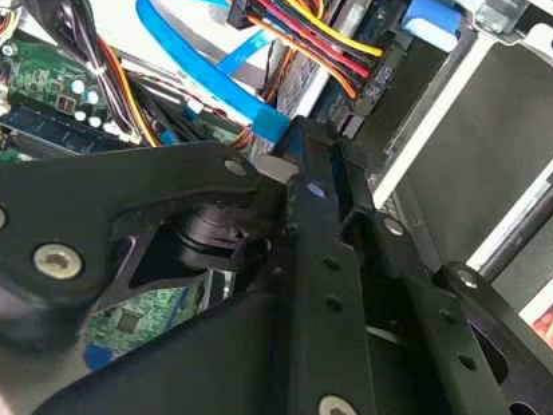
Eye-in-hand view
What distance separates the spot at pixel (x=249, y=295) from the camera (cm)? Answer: 8.7 centimeters.
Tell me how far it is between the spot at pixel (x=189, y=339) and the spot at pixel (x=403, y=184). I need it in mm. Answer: 264 millimeters.
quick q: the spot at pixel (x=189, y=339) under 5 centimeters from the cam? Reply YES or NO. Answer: NO.
